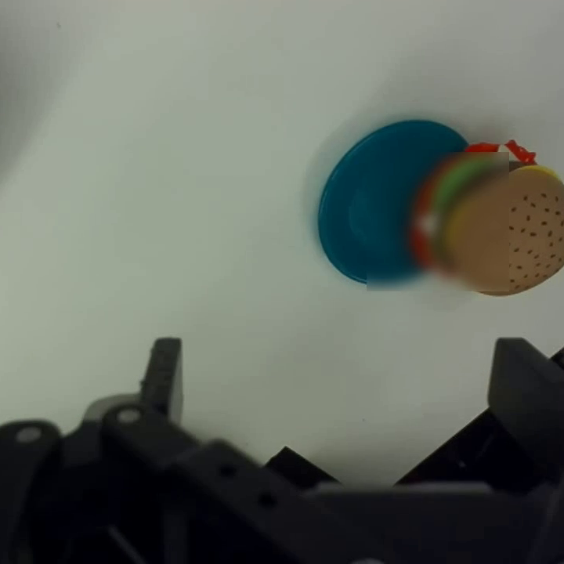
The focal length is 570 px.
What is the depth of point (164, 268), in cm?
33.5
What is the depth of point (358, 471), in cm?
44.6
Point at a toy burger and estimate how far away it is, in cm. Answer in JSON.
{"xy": [476, 222], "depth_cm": 28.0}
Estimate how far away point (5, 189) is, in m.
0.298
